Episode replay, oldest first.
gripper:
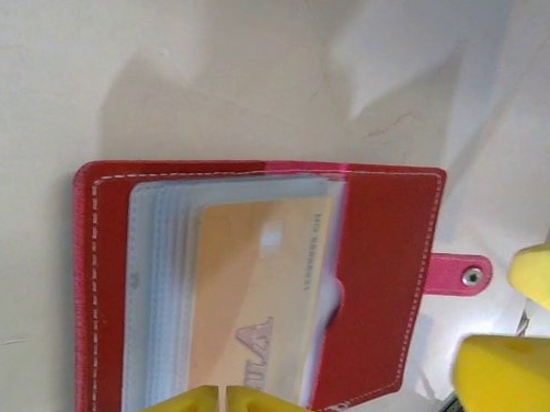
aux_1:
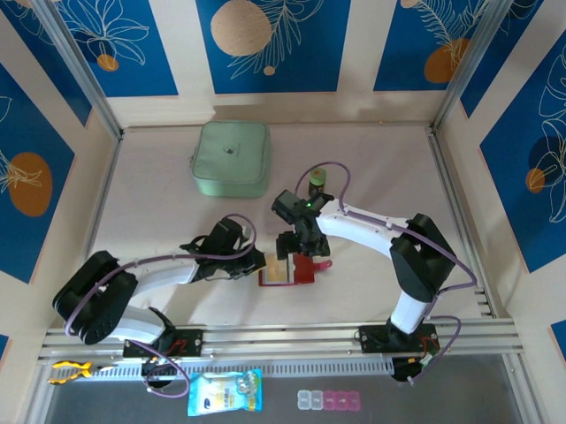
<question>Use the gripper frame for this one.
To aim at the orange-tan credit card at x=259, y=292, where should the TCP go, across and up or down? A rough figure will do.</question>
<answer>right 1cm, up 1cm</answer>
